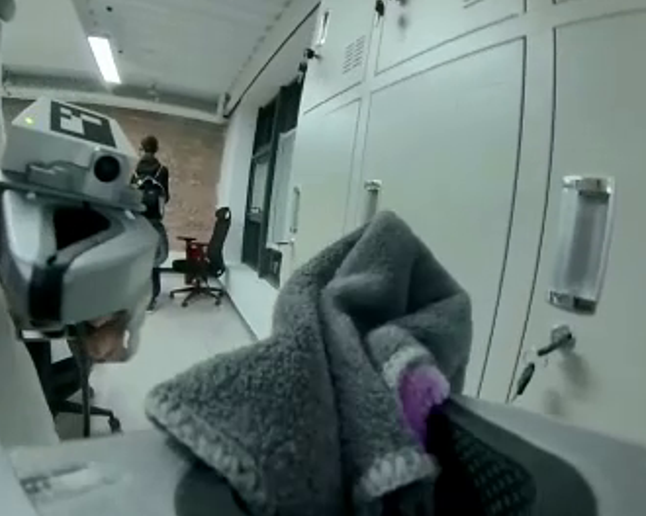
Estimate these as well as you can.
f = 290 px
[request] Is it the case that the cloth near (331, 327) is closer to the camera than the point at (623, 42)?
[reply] yes
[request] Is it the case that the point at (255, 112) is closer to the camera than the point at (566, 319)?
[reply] no
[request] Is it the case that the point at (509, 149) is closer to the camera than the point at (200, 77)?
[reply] yes
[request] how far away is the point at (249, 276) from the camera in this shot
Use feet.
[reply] ~12.1 ft
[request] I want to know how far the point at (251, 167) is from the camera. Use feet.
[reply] ~13.5 ft
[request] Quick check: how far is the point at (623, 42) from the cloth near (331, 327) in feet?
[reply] ~1.0 ft
